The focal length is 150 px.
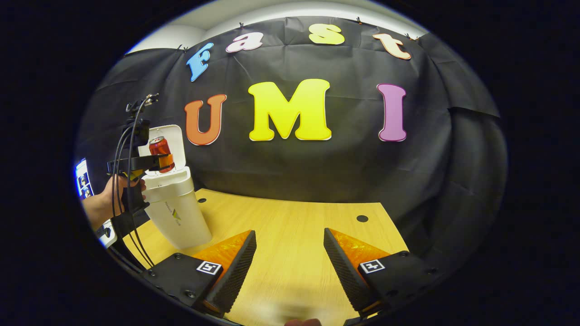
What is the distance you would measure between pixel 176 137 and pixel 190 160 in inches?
14.48

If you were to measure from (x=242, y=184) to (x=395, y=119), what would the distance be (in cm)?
83.7

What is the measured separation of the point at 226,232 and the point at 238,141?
46.6cm

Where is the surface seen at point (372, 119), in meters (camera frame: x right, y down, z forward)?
(0.338, -0.226, 0.508)

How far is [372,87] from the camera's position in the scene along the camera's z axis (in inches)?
18.45

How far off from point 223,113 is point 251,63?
33.7 cm

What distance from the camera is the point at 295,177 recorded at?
67.0 centimetres

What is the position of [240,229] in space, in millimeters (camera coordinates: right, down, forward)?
(-205, 285, 514)

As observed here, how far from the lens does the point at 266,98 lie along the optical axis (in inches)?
22.35

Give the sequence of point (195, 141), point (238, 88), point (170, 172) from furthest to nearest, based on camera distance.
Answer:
point (195, 141) > point (238, 88) > point (170, 172)

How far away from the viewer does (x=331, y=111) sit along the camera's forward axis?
53.3cm

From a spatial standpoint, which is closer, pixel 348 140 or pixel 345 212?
pixel 348 140

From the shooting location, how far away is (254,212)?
2.110ft

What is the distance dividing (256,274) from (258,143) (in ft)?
1.913

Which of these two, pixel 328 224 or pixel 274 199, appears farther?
pixel 274 199

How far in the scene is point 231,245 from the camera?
107 millimetres

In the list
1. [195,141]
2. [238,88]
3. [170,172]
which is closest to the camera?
[170,172]

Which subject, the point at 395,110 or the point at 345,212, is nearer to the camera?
the point at 395,110

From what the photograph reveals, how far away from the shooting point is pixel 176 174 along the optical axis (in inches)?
18.09

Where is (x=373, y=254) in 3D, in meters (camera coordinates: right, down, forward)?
(0.065, 0.078, 0.082)

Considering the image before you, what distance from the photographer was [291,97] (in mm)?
549

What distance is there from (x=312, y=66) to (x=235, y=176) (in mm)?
731

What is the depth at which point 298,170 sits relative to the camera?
2.143 feet
